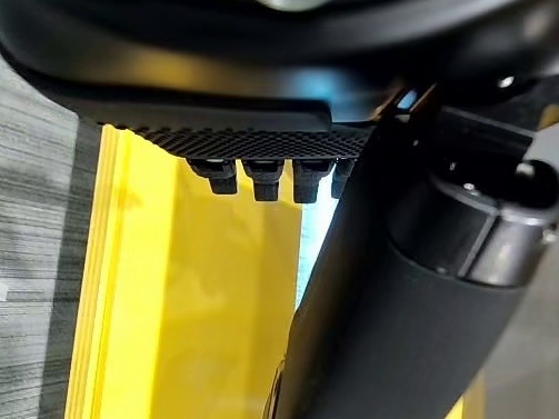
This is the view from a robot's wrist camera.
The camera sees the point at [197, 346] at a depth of 507 mm.
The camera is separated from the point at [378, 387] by 69 mm.
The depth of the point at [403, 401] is 70 mm.
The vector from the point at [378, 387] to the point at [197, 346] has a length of 491 mm.
